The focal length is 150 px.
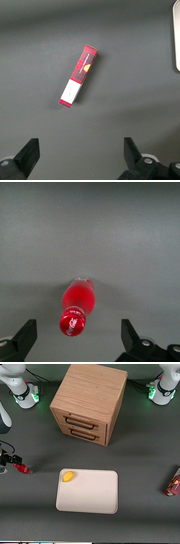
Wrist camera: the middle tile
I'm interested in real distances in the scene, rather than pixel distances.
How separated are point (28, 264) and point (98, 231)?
17.5 centimetres

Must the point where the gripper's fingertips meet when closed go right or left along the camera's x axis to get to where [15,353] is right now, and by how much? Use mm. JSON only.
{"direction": "left", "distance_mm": 32}

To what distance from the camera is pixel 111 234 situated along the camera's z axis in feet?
1.06

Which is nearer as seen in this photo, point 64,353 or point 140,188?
point 140,188

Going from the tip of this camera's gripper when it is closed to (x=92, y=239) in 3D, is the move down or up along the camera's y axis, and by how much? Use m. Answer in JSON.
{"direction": "up", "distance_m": 0.126}

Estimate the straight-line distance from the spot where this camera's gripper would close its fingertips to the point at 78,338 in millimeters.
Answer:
224

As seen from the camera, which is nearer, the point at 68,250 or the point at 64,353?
the point at 68,250

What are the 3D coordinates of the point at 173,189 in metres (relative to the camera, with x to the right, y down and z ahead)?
(0.180, -0.178, 0.313)

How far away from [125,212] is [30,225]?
213 millimetres

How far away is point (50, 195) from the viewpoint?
31.1 cm

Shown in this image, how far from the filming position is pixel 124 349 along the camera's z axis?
1.164ft

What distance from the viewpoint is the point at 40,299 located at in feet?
1.11

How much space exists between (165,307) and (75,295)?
25.0cm

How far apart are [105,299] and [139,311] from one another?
8.4 cm

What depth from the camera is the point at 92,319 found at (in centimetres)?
34.5

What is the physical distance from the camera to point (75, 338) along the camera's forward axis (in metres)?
0.35

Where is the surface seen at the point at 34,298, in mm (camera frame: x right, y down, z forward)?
(-131, 63, 337)

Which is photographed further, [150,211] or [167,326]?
[167,326]

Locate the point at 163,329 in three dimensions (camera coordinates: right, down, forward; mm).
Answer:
(176, 138, 350)

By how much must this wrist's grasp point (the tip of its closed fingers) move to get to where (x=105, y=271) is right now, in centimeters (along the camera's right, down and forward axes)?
(4.9, -5.5, 17.7)

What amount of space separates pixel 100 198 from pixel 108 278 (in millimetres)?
179

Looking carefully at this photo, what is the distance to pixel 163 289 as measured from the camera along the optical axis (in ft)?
1.11

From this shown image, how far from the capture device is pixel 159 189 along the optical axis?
313mm

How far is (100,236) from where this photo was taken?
1.057 ft

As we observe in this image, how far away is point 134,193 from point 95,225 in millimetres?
109
